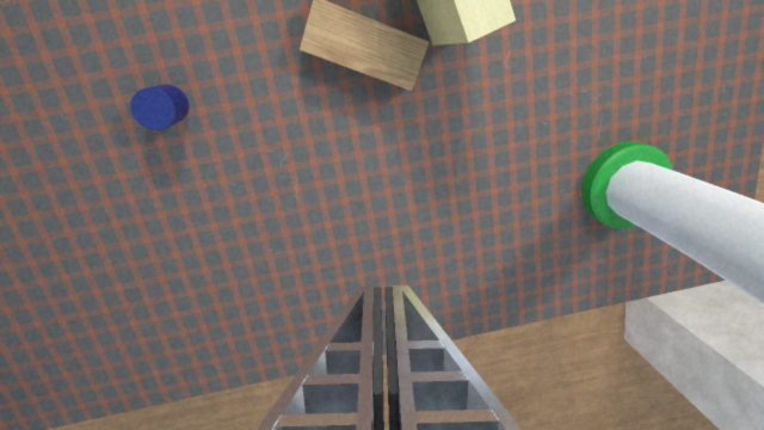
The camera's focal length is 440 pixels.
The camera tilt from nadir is 21°.
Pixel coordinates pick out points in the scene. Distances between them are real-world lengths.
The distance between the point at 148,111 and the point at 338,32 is 0.164 meters.
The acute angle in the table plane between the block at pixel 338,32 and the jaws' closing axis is 21°.
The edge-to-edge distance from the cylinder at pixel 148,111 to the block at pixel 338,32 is 0.109 meters.
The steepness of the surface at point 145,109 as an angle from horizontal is 0°.
